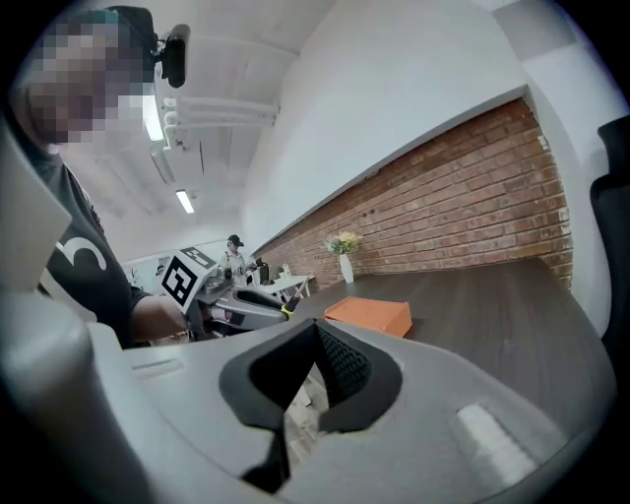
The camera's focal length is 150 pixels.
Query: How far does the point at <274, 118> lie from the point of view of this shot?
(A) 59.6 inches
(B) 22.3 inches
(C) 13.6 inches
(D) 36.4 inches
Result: A
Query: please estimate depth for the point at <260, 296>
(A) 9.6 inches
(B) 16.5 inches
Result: A
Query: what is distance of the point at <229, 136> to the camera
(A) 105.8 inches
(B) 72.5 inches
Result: B
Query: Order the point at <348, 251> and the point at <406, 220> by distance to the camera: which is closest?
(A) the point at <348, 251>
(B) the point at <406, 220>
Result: B
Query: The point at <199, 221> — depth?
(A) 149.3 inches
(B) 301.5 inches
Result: A
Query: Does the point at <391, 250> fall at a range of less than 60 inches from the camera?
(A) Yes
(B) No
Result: A
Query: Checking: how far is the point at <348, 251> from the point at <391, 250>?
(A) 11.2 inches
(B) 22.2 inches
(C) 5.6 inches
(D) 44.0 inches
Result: A
